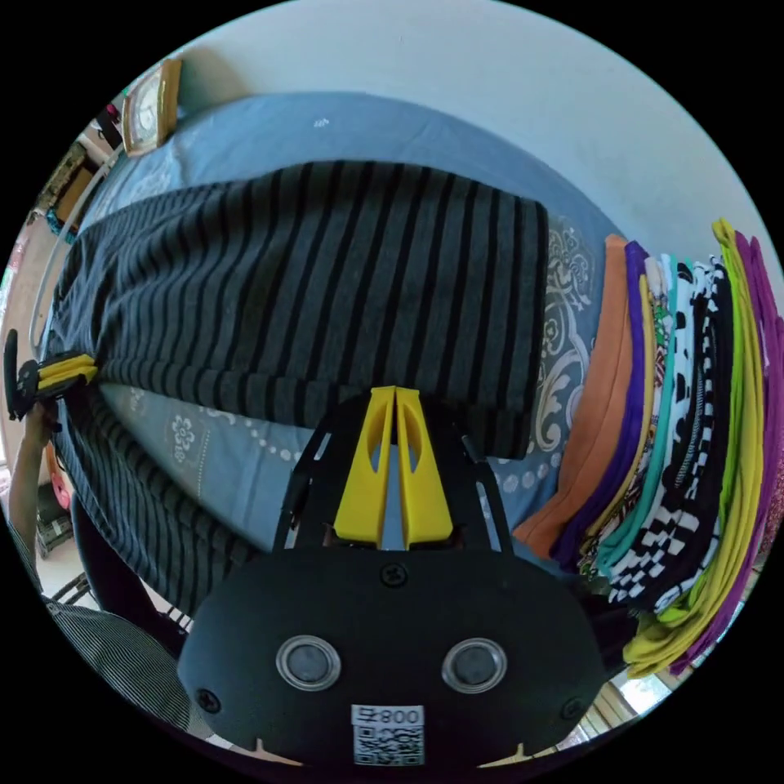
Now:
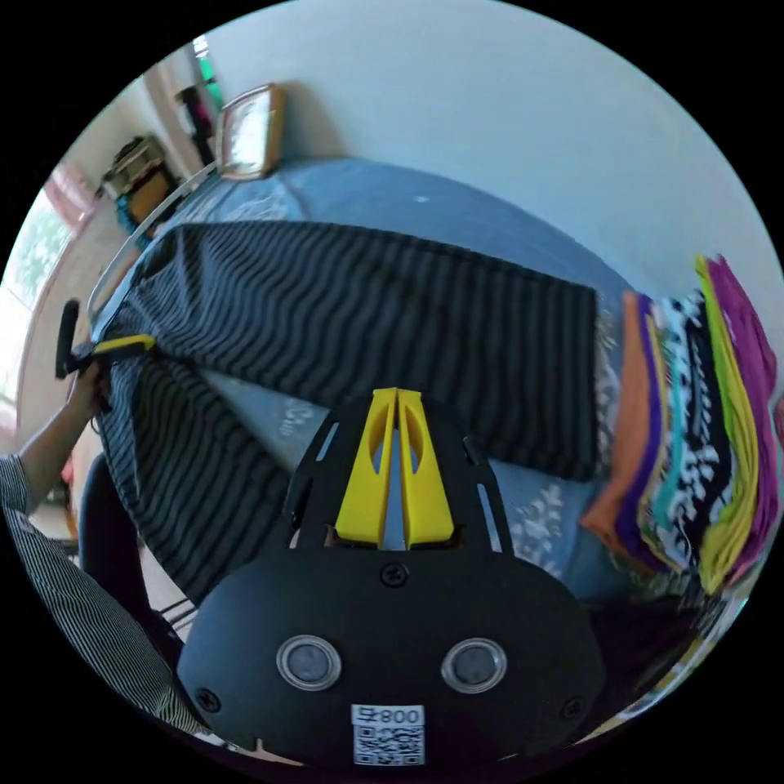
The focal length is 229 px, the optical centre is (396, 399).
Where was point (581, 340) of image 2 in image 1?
[535, 295]
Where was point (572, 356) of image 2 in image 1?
[518, 319]
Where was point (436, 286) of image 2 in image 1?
[313, 236]
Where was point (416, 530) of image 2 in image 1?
on the gripper
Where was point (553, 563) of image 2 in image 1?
hidden
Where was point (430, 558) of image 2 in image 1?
on the gripper
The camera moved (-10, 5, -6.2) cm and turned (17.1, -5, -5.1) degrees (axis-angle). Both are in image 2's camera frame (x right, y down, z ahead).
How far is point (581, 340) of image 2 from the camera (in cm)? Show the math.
In image 1: (535, 295)
Lens distortion: too large to triangulate
Depth ≈ 24.8 cm
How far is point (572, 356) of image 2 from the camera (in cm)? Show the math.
In image 1: (518, 319)
Lens distortion: too large to triangulate
Depth ≈ 24.5 cm
